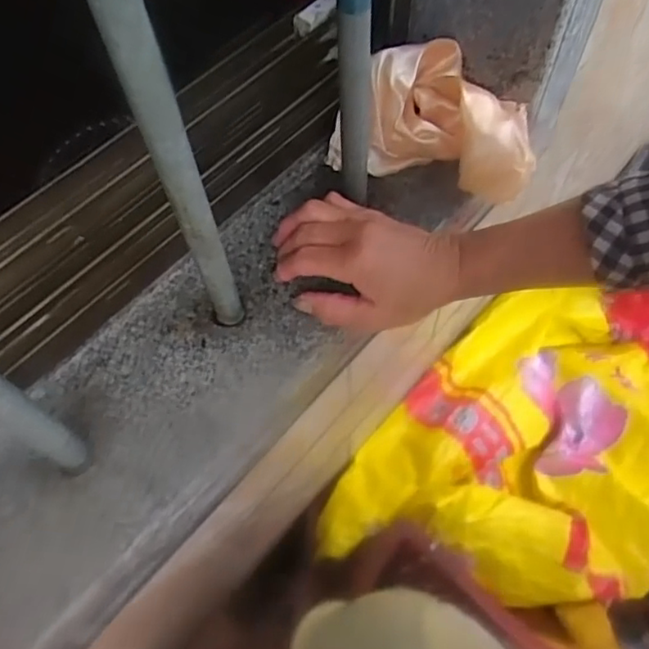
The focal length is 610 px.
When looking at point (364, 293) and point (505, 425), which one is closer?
point (364, 293)

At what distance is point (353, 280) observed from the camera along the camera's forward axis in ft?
1.38

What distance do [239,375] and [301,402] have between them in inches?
2.44

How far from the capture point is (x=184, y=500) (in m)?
0.44

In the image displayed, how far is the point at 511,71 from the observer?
18.41 inches

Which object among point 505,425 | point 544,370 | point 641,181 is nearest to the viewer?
point 641,181

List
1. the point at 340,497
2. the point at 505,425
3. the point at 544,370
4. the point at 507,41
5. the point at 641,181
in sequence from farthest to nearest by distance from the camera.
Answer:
the point at 544,370
the point at 505,425
the point at 340,497
the point at 507,41
the point at 641,181

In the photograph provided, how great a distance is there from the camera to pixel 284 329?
449 mm

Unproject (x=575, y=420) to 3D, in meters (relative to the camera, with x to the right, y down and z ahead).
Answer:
(0.390, 0.147, 0.951)

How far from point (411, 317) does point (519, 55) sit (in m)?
0.22

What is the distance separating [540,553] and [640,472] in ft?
0.82

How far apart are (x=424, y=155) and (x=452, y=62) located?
81mm

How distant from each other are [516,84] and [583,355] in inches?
23.77

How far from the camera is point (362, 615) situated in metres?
0.42

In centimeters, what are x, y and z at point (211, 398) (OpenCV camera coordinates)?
(-7.8, 5.0, 43.0)

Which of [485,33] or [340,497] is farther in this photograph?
[340,497]

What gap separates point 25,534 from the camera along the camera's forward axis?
0.39m

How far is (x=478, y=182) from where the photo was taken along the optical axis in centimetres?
45.9

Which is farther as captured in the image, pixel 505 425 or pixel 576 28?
pixel 505 425

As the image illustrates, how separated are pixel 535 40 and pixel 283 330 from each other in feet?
0.94

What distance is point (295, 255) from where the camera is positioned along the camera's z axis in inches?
17.11

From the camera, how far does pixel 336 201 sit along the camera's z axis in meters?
0.45

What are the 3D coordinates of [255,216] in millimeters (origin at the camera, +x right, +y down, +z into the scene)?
(-55, -87, 485)
